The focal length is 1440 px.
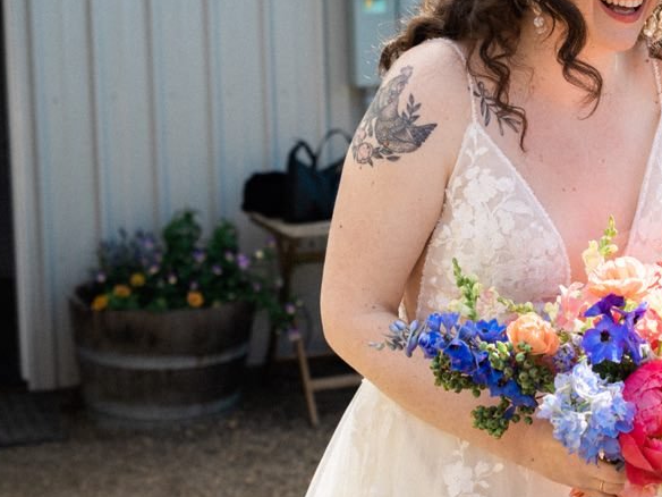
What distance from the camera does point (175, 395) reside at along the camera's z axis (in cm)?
644

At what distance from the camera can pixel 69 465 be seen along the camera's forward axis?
6.08m

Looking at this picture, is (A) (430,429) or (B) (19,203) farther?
(B) (19,203)

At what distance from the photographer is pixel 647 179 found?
2469 millimetres

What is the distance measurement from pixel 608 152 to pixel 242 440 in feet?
13.3

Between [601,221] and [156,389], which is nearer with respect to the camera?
[601,221]

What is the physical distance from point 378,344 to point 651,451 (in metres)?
0.50

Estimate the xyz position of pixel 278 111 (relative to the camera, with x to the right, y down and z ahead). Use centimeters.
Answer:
(-25, -66, 701)

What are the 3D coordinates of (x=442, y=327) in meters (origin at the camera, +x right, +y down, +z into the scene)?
(0.15, 0.11, 1.98)

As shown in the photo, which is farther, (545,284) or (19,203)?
(19,203)

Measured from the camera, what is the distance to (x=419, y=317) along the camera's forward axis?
241 centimetres

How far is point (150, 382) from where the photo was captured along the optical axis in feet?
21.0

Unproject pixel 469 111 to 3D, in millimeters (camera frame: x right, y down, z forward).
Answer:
(224, -221, 2324)

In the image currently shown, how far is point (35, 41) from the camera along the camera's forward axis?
6.63 meters

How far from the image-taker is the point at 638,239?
2.42 m

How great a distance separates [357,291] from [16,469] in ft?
13.3

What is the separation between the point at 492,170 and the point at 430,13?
35 centimetres

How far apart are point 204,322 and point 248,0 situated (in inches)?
62.8

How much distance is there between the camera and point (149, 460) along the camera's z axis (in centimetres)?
612

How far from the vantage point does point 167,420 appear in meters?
6.46

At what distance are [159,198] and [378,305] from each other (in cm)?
468
